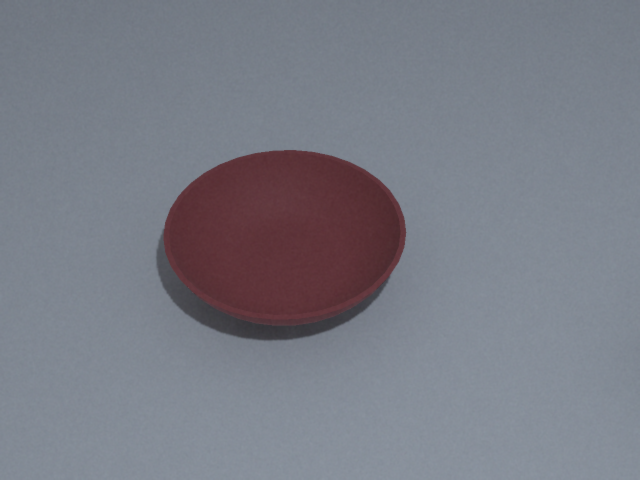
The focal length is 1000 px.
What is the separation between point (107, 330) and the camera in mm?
519

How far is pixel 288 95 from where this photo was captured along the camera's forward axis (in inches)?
26.09

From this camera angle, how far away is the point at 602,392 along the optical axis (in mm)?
490

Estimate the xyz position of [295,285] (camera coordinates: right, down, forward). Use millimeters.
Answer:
(-13, 24, 536)

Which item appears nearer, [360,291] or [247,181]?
[360,291]

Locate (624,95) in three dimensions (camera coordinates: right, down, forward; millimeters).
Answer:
(202, -96, 662)

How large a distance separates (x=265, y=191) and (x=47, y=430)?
0.599 feet

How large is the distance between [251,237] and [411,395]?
135mm

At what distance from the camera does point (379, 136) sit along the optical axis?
24.88 inches

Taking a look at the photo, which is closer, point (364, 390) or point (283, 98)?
point (364, 390)

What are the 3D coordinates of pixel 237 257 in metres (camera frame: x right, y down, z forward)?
(-0.046, 0.010, 0.551)

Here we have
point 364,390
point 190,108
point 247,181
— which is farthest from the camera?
point 190,108

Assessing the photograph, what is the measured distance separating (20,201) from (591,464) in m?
0.352

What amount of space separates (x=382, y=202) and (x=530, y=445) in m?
0.156

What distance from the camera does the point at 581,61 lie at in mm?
690

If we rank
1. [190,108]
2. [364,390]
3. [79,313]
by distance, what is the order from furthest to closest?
[190,108], [79,313], [364,390]

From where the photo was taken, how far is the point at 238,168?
56.6cm

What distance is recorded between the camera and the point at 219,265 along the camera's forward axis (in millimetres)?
544

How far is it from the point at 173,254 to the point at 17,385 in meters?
0.101

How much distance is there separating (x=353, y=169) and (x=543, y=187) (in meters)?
0.121

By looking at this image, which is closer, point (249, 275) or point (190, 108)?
point (249, 275)

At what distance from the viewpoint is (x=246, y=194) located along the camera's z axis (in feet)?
1.870

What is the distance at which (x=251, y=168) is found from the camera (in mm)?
569
